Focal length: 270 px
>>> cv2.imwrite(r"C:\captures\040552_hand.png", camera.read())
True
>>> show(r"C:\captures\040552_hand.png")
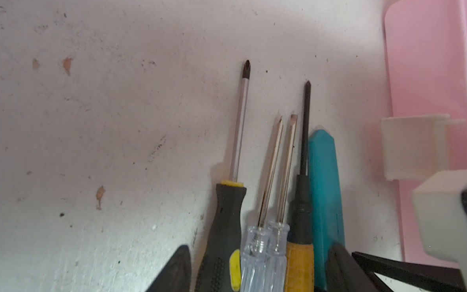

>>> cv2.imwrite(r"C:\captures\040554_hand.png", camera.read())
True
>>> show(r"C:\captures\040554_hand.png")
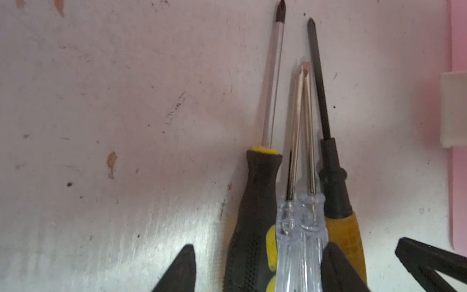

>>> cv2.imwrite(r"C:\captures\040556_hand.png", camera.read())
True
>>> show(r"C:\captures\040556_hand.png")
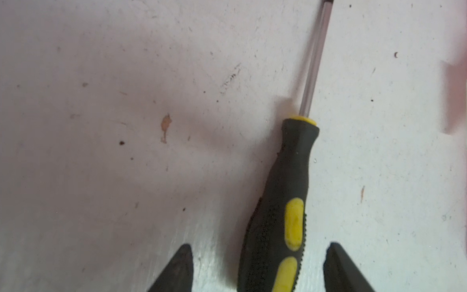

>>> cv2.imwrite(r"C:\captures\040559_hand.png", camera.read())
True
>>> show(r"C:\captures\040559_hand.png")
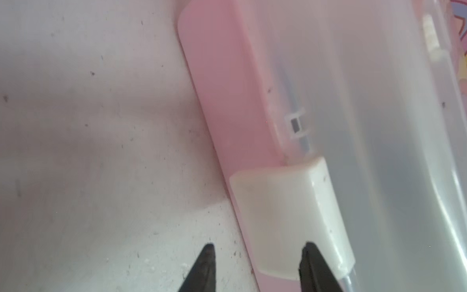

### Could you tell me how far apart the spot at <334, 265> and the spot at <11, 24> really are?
17.0 cm.

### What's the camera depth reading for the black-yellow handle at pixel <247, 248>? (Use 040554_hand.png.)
13.0 cm.

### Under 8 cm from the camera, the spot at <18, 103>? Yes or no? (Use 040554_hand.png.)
No.

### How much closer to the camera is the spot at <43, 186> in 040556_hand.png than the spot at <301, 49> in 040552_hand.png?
9.5 cm.

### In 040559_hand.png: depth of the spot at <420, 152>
8.9 cm.

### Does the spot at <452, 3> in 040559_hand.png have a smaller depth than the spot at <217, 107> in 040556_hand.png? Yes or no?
No.

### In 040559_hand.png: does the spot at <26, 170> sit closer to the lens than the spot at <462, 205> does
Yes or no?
No.

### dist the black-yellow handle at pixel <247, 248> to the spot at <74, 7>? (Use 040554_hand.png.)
12.2 cm.

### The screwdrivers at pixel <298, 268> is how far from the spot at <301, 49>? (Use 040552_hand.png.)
14.5 cm.

